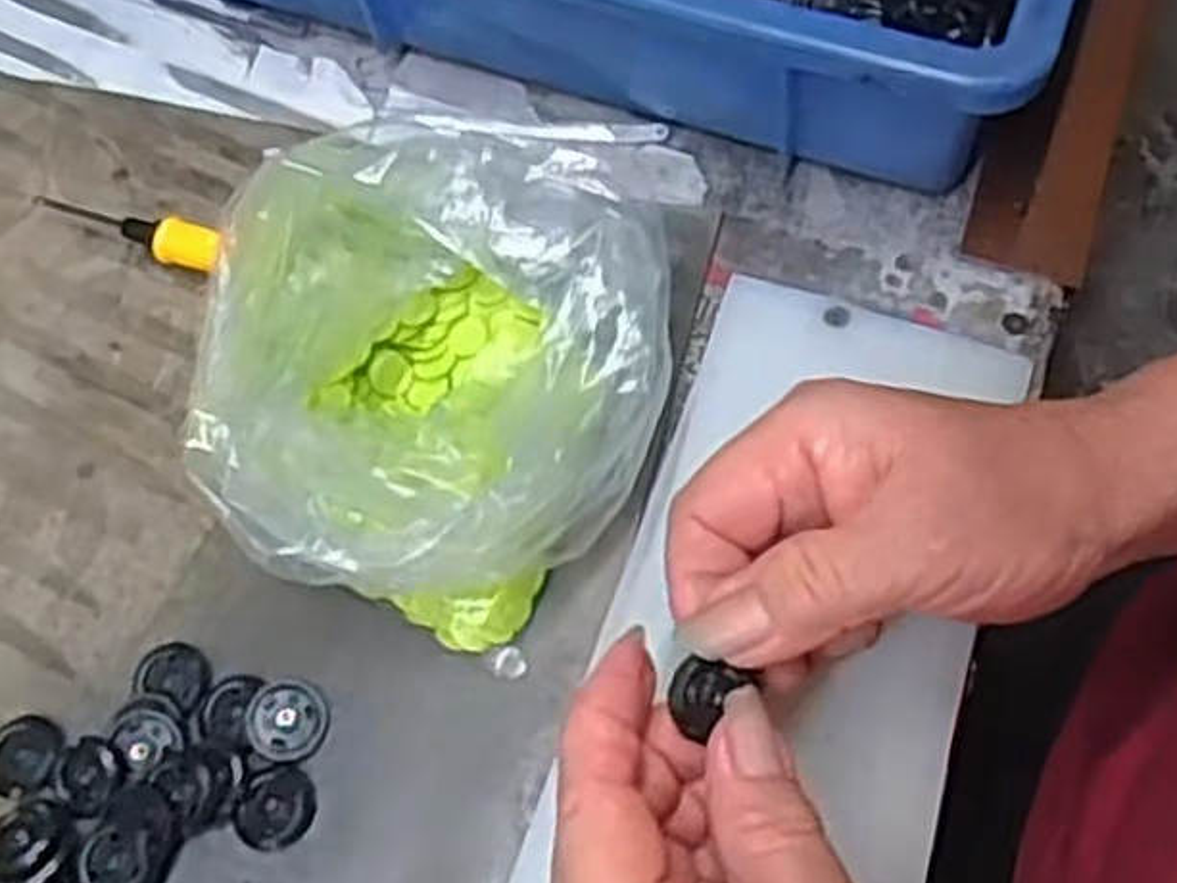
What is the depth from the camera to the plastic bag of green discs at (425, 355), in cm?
35.4
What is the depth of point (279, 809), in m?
0.324
